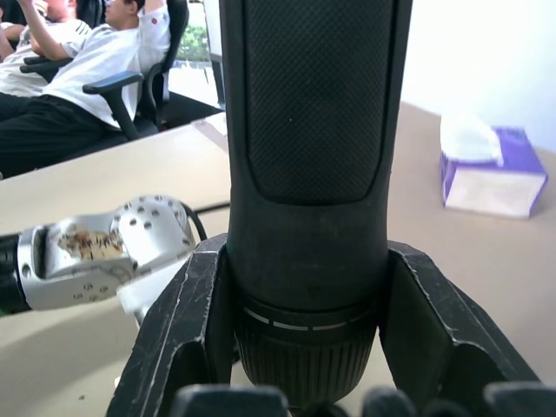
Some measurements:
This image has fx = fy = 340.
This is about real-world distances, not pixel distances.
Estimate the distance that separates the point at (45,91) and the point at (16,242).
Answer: 59 inches
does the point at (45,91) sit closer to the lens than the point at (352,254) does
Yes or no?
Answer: No
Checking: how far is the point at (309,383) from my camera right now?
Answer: 3 inches
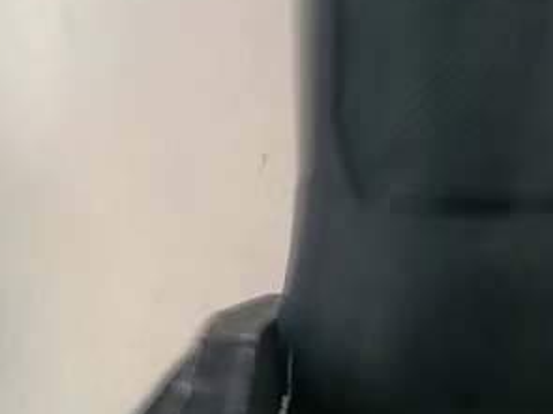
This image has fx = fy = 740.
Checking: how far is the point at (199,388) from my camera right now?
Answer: 3 inches
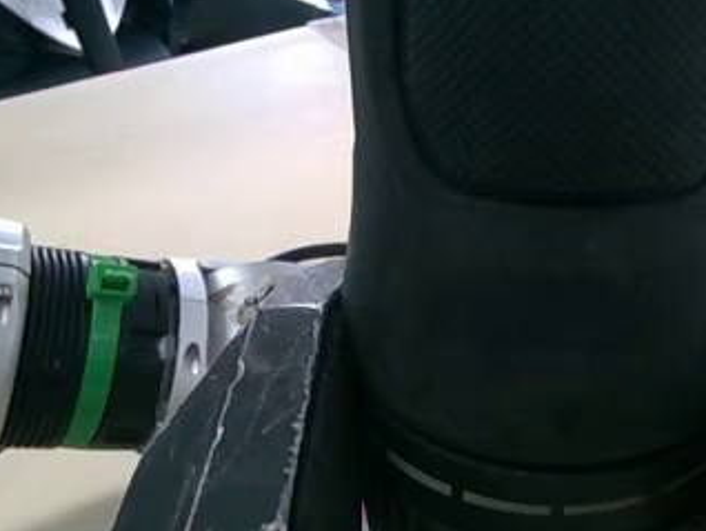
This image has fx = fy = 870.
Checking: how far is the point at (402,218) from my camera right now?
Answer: 3 inches
